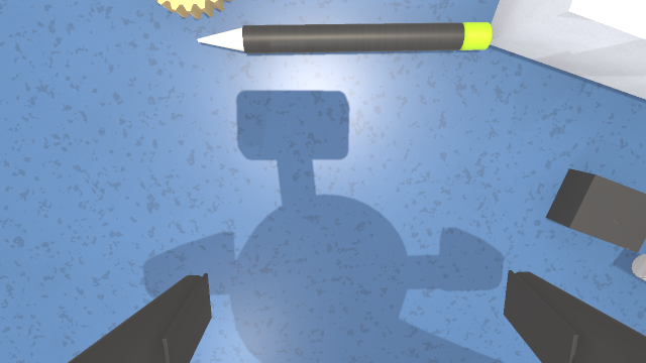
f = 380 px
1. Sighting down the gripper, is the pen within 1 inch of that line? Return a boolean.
false
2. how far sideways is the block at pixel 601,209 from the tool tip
4.2 inches to the right
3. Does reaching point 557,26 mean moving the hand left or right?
right
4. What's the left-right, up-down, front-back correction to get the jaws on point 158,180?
3.3 inches to the left; 0.9 inches up; 2.1 inches forward
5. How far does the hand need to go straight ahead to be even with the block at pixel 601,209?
1.8 inches
